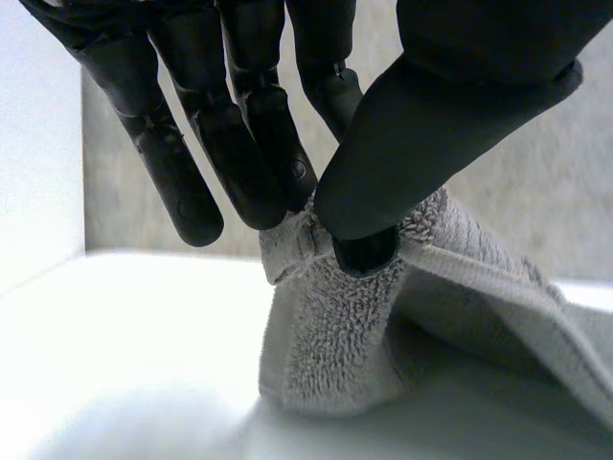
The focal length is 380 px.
camera range to pixel (x=123, y=266) - 538 millimeters.
closest between pixel (x=245, y=330) and pixel (x=115, y=213) - Pixel (x=245, y=330).
pixel (x=121, y=243) depth from viewpoint - 616 millimeters.
pixel (x=115, y=336) camera depth - 343 millimeters.
pixel (x=27, y=428) camera distance - 232 millimeters.
depth to pixel (x=233, y=265) - 592 millimeters.
